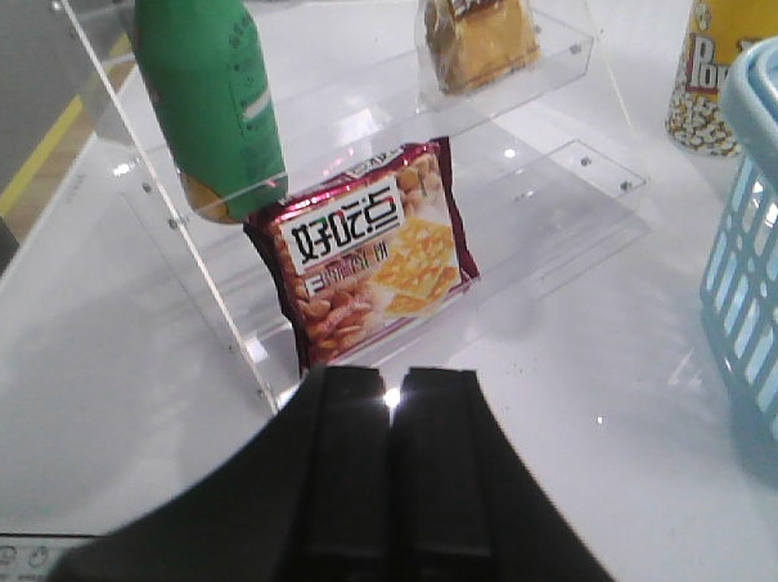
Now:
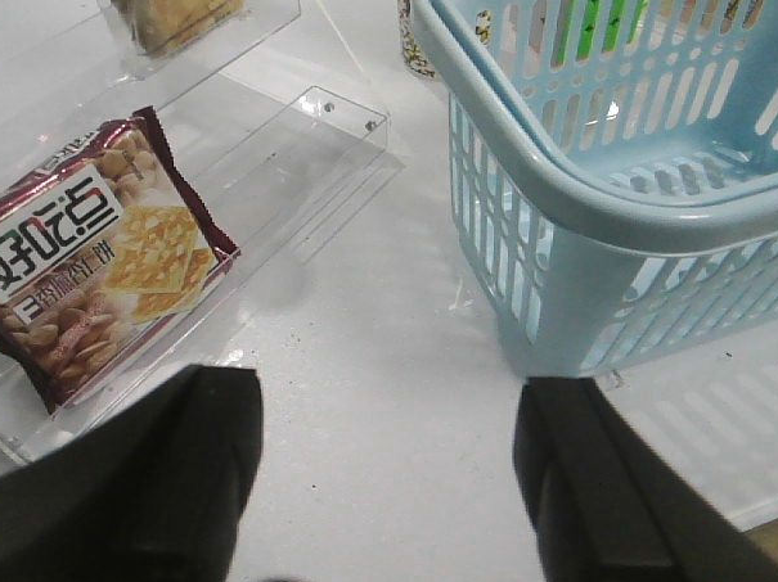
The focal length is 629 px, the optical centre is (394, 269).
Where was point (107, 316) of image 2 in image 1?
[366, 306]
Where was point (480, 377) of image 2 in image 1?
[704, 460]
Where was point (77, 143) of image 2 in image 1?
[383, 156]
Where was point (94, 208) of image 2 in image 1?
[384, 213]
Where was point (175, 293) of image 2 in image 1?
[421, 300]
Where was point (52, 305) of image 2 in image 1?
[331, 285]
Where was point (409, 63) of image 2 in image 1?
[673, 133]
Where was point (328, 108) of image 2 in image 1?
[585, 163]
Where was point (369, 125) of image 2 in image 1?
[625, 185]
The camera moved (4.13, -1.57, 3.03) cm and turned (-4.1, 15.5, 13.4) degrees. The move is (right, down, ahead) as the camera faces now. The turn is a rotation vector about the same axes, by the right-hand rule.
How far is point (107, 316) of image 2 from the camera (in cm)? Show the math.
Match in image 1: (366, 306)
Lens distortion: small
Corrected for the turn = (366, 306) rotated by (4.1, -15.5, -13.4) degrees = (195, 288)
Shift in x = 195 - 107 = 88 px
Pixels from centre = 195 - 394 = -199 px
Depth = (focal length · move right - pixels from centre · move ahead) / shift = (629 · 4.13 - (-199) · 3.03) / 88 = (2597.77 - (-602.97)) / 88 = 3200.74 / 88 = 36.4 cm
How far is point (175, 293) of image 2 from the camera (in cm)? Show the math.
Match in image 1: (421, 300)
Lens distortion: small
Corrected for the turn = (421, 300) rotated by (4.1, -15.5, -13.4) degrees = (251, 268)
Shift in x = 251 - 175 = 76 px
Pixels from centre = 251 - 394 = -143 px
Depth = (focal length · move right - pixels from centre · move ahead) / shift = (629 · 4.13 - (-143) · 3.03) / 76 = (2597.77 - (-433.29)) / 76 = 3031.06 / 76 = 39.9 cm
